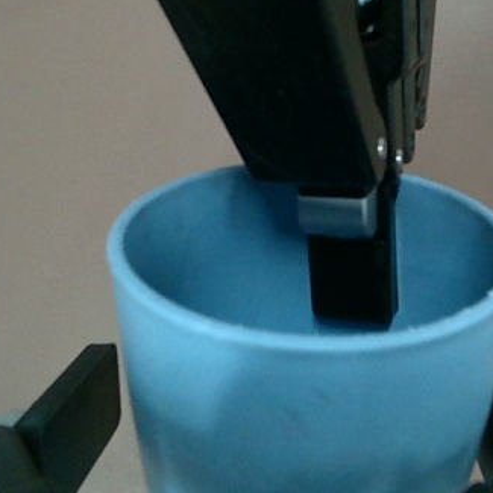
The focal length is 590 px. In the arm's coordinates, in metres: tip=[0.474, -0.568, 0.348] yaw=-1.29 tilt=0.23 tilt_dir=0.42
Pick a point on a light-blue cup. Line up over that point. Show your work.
Light-blue cup: at (273, 411)
Spot straight below the gripper: (291, 381)
Error right in the image ~ 0.003 m
Error up in the image ~ 0.010 m, ignoring height (the point only appears below the landing spot because of the viewpoint)
Image right, in the arm's axes = (cos(yaw), sin(yaw)) = (cos(-1.29), sin(-1.29)) = (0.277, -0.961)
Image up, in the arm's axes = (-sin(yaw), cos(yaw)) = (0.961, 0.277)
Move = error right * image right + error up * image up = 0.003 * (0.277, -0.961) + 0.010 * (0.961, 0.277) = (0.010, 0.000) m
Goal = tip + move = (0.474, -0.568) + (0.010, 0.000) = (0.484, -0.568) m
Length of the move = sqrt(0.010**2 + 0.000**2) = 0.010 m
Already lined up (within 0.02 m)? 0.010 < 0.02, so yes
